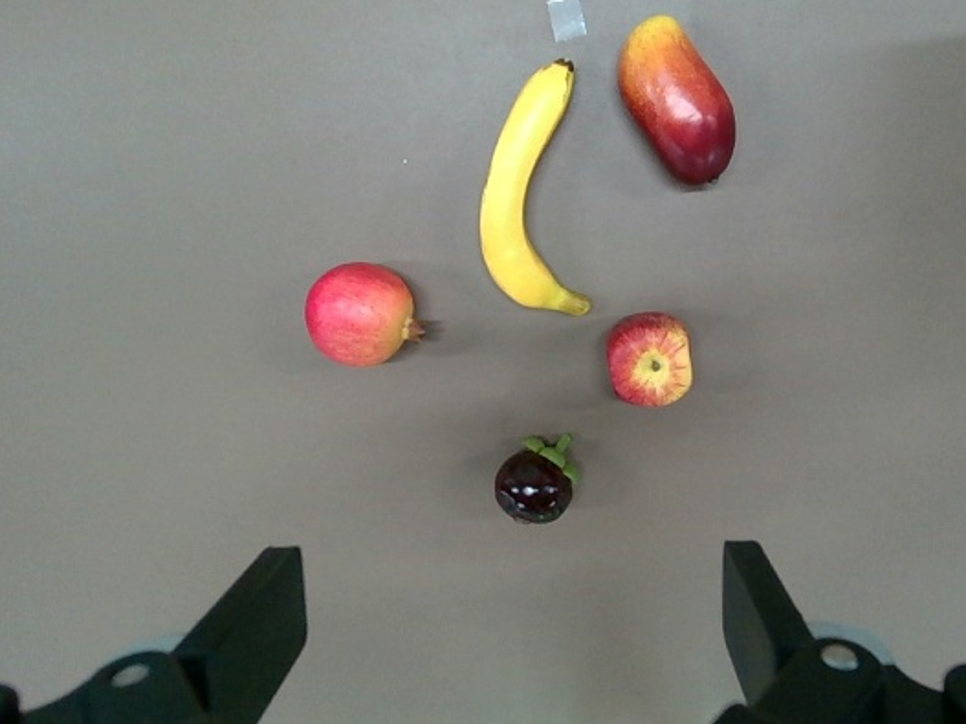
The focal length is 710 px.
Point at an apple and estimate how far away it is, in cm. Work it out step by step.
Pixel: (649, 358)
Endpoints: (643, 312), (654, 405)
Span in pixels = sqrt((654 - 643)^2 + (405 - 312)^2) = 94 px
Real span: about 6.8 cm
Depth = focal length * real span / span in pixels = 710 * 6.8 / 94 = 51.4 cm
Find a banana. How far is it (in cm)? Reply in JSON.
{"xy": [517, 270], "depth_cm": 52.8}
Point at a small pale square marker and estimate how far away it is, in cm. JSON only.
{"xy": [567, 19], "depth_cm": 52.4}
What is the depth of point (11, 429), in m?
0.592
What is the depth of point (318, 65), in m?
0.533
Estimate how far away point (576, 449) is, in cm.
58.8
